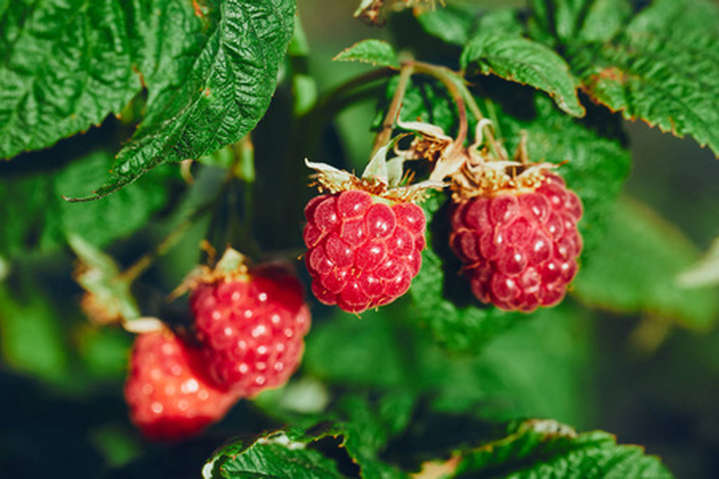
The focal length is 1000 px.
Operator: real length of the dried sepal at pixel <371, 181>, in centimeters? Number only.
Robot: 1.9
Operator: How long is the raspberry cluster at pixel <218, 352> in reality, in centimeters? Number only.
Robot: 3.6
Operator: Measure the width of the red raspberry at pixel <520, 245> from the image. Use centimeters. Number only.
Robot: 2.0
